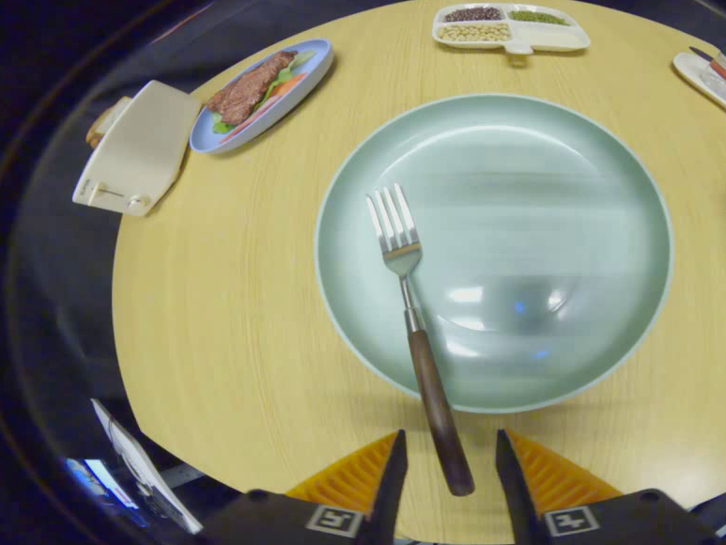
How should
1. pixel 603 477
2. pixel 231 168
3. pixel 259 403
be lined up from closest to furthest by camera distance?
pixel 603 477, pixel 259 403, pixel 231 168

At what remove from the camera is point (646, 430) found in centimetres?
9.1

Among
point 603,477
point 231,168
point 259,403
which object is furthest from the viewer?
point 231,168

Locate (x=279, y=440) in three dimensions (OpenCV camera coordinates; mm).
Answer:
(-79, 143, 199)

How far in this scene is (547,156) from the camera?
143 mm

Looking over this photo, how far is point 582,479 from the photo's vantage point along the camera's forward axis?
5.9 cm

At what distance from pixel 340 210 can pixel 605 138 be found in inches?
6.35

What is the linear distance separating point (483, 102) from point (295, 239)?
16.0 cm

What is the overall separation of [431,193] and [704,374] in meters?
0.22

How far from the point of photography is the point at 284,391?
20.0cm

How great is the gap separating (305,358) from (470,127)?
199 millimetres

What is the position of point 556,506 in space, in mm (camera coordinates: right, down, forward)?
(51, 82, 50)

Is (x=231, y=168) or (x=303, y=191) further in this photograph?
(x=231, y=168)

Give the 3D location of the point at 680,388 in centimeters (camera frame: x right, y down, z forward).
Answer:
(17.6, 7.5, 8.6)

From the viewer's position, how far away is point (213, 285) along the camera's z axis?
25.1 cm

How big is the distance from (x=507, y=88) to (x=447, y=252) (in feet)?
0.53

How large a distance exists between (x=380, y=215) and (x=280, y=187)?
4.27 inches

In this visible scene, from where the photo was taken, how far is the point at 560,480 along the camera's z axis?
64 millimetres

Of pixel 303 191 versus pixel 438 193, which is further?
pixel 303 191

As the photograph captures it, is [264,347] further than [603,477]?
Yes

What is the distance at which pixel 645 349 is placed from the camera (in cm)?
10.5

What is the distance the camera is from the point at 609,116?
135 mm

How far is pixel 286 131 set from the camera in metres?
0.25
